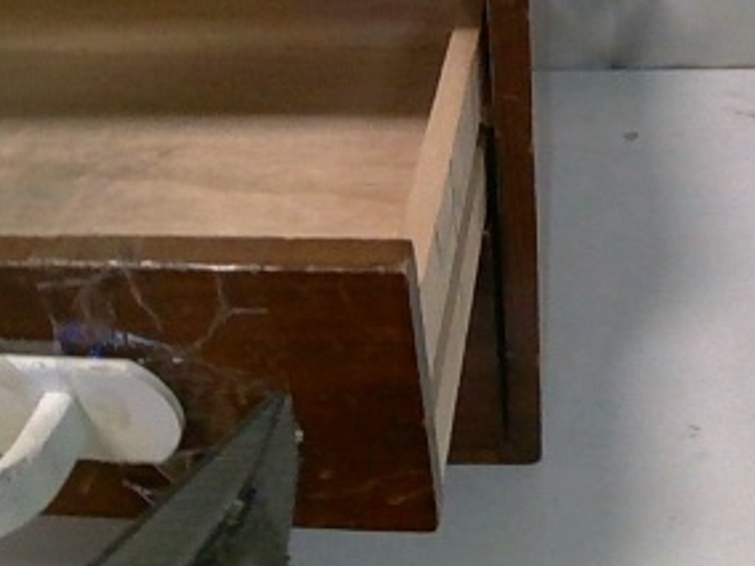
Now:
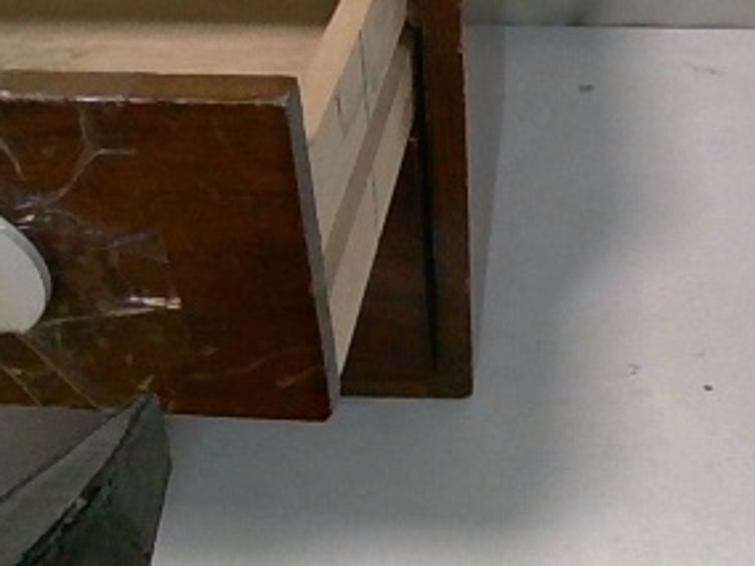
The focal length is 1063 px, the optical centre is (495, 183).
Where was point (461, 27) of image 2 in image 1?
[532, 128]
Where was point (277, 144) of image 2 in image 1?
[398, 304]
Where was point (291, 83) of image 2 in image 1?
[408, 247]
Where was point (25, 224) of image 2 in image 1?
[163, 371]
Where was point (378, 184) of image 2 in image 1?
[463, 290]
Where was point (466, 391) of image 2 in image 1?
[535, 458]
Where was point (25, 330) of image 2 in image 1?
[160, 461]
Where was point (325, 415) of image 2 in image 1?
[433, 527]
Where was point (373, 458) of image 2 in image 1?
[450, 525]
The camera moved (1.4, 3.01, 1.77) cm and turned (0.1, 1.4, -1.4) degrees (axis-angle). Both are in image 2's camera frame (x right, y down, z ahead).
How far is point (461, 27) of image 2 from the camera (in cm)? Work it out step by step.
Same point in image 1: (532, 128)
Lens distortion: small
Corrected for the turn = (532, 128) rotated by (-0.1, -1.4, 1.4) degrees = (507, 130)
Parallax in y = 130 - 27 = 103 px
Pixels from centre = 130 - 183 = -53 px
Depth = (focal length · move down - pixels from centre · move ahead) / parallax = (1063 · 3.01 - (-53) · 1.77) / 103 = (3199.63 - (-93.81)) / 103 = 3293.44 / 103 = 32.0 cm
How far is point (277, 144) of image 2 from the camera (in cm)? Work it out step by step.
Same point in image 1: (398, 304)
Lens distortion: small
Corrected for the turn = (398, 304) rotated by (-0.1, -1.4, 1.4) degrees = (369, 303)
Parallax in y = 303 - 144 = 159 px
Pixels from centre = 303 - 183 = 120 px
Depth = (focal length · move down - pixels from centre · move ahead) / parallax = (1063 · 3.01 - 120 · 1.77) / 159 = (3199.63 - 212.4) / 159 = 2987.23 / 159 = 18.8 cm
